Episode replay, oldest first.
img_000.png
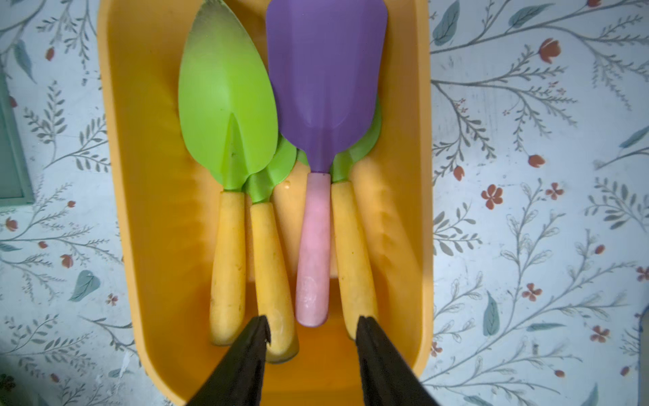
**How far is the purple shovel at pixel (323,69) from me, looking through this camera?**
about 145 millimetres

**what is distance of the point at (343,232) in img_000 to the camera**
about 159 millimetres

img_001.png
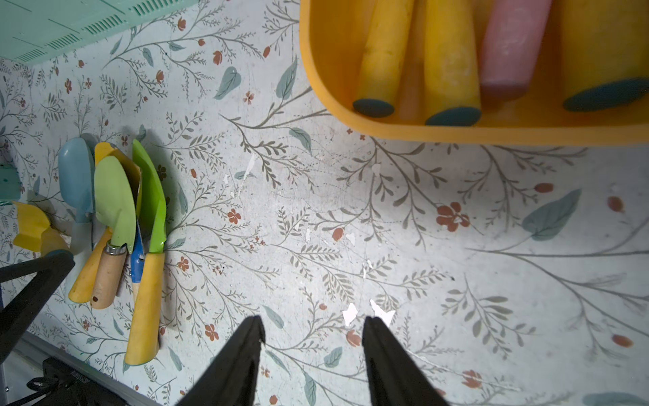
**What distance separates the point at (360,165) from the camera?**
about 172 millimetres

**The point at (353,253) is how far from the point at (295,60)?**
about 151 millimetres

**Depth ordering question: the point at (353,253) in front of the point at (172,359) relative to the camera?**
yes

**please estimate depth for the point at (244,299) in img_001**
about 223 millimetres

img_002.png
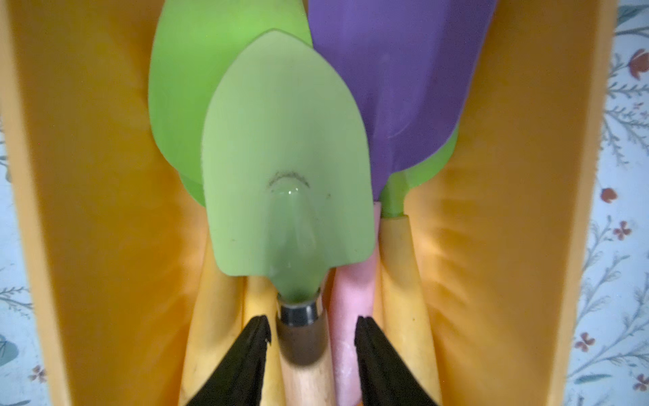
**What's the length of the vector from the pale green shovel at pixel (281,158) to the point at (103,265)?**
about 69 millimetres

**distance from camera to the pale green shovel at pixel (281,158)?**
about 82 millimetres

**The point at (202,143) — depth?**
about 81 millimetres

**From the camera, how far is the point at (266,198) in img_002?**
about 83 millimetres

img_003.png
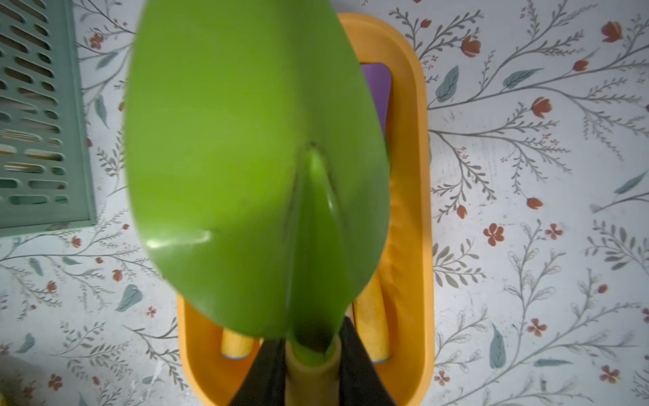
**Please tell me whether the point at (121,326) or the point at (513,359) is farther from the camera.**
the point at (121,326)

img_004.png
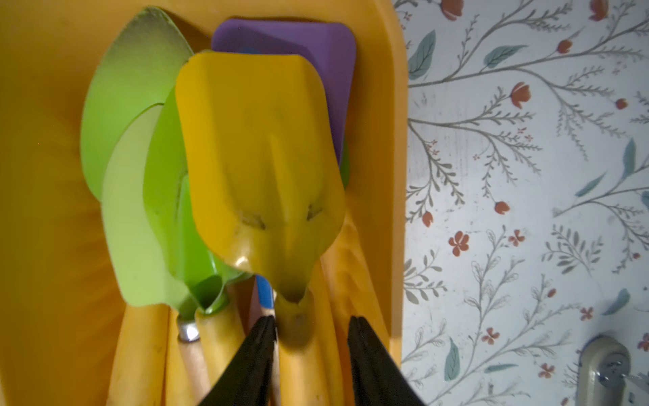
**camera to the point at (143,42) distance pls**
about 106 millimetres

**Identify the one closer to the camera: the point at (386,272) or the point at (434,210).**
the point at (386,272)

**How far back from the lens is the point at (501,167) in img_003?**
about 194 millimetres

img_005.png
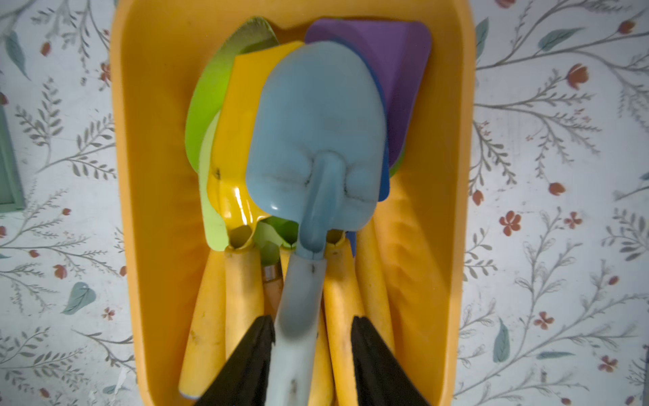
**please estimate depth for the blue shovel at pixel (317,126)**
about 109 millimetres

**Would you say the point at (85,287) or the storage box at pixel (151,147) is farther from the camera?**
the point at (85,287)

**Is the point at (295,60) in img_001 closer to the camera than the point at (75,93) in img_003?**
yes

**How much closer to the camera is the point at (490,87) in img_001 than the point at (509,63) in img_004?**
41 millimetres

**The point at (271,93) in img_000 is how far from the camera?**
about 152 millimetres

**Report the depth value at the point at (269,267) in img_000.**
about 159 millimetres

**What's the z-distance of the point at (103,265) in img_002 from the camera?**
about 77 millimetres

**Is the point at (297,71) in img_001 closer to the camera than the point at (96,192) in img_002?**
no

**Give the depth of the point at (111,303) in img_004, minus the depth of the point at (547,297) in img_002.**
53 millimetres

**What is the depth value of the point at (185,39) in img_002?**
about 89 millimetres

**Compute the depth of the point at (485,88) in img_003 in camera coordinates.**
about 195 millimetres

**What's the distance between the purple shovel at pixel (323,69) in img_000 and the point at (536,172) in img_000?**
about 178 millimetres

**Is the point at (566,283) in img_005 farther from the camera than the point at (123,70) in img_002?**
yes

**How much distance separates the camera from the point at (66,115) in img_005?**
about 173 millimetres

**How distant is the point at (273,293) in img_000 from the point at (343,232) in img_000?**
about 62 millimetres

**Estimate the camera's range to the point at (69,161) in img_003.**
about 218 millimetres

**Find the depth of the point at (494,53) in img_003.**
about 194 millimetres

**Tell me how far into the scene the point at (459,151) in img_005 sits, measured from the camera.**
about 103 millimetres

